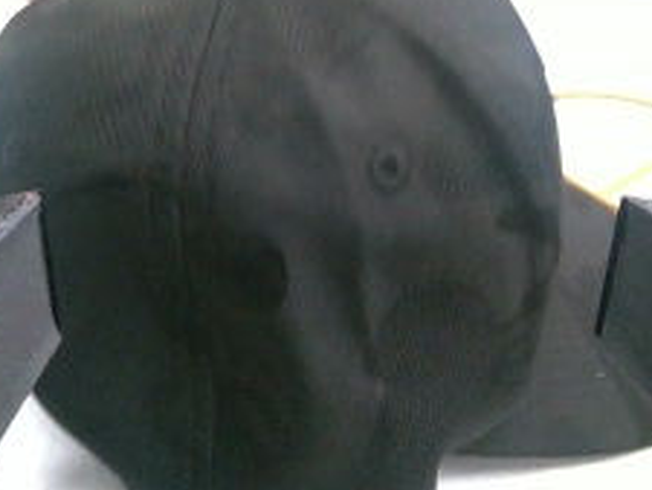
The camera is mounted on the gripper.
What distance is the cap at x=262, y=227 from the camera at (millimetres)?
110 millimeters
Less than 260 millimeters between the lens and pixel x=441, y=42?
yes
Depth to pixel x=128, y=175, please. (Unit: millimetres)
110 millimeters
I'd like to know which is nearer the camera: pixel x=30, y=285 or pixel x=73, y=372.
pixel x=30, y=285
